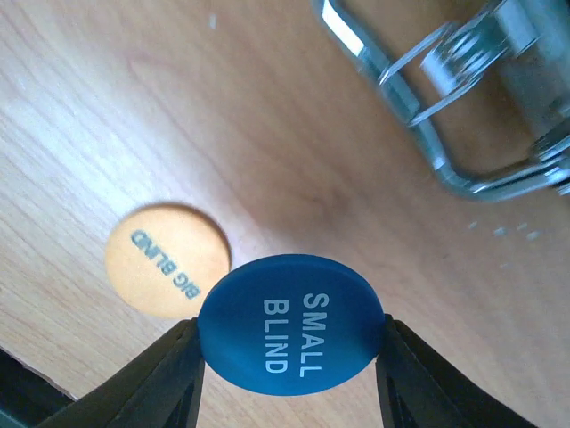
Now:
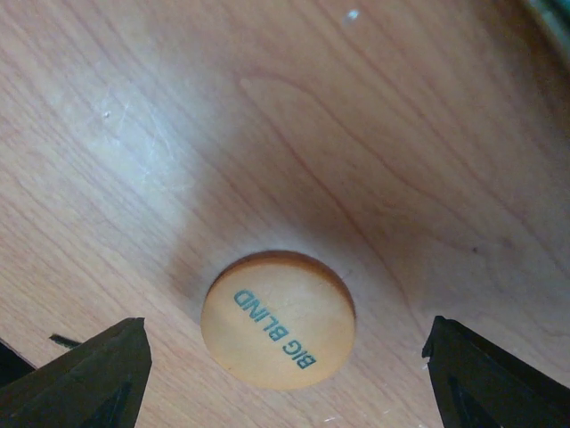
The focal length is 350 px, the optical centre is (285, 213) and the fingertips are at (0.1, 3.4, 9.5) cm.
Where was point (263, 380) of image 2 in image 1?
[159, 311]
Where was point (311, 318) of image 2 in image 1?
[194, 253]
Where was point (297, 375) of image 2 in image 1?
[186, 305]
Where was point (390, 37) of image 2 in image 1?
[239, 40]
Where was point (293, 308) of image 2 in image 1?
[179, 245]
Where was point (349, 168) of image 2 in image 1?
[217, 136]
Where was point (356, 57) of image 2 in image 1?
[216, 52]
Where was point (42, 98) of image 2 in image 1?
out of view
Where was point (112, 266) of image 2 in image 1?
[27, 213]
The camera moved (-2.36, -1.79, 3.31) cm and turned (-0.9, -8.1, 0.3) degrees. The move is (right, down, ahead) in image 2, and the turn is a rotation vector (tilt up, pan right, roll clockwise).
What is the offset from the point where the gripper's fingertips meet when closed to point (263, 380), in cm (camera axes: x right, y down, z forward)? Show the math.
In image 1: (159, 311)
Lens distortion: small
Corrected for the turn = (159, 311) rotated by (0.9, 8.1, -0.3) degrees = (213, 302)
Disparity in y = 302 - 380 = -78 px
Pixels from centre = 302 - 213 = 89 px
Depth = (focal length × move down - pixels from centre × move ahead) / disparity = (350 × (-1.79) - 89 × 3.31) / (-78) = (-626.5 - 294.59) / (-78) = -921.09 / (-78) = 11.8 cm
Right of the camera = (x - centre x) × depth / focal length = (263 - 285) × 11.8 / 350 = -0.7 cm
Down from the camera = (y - centre y) × depth / focal length = (380 - 213) × 11.8 / 350 = 5.6 cm
Offset = (right, down, depth) - fingertips = (-0.7, 5.6, 11.8) - (0.1, 3.4, 9.5) = (-0.8, 2.2, 2.3) cm
Is that point where the fingertips would close? no
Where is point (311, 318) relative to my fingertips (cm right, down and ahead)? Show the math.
In image 1: (194, 253)
Lens distortion: small
Corrected for the turn = (194, 253) rotated by (0.9, 8.1, -0.3) degrees = (246, 247)
Disparity in y = 247 - 318 = -71 px
Pixels from centre = 247 - 213 = 34 px
Depth = (focal length × move down - pixels from centre × move ahead) / disparity = (350 × (-1.79) - 34 × 3.31) / (-71) = (-626.5 - 112.54) / (-71) = -739.04 / (-71) = 10.4 cm
Right of the camera = (x - centre x) × depth / focal length = (311 - 285) × 10.4 / 350 = 0.8 cm
Down from the camera = (y - centre y) × depth / focal length = (318 - 213) × 10.4 / 350 = 3.1 cm
Offset = (right, down, depth) - fingertips = (0.8, 3.1, 10.4) - (0.1, 3.4, 9.5) = (0.7, -0.3, 0.9) cm
Is that point where the fingertips would close? maybe
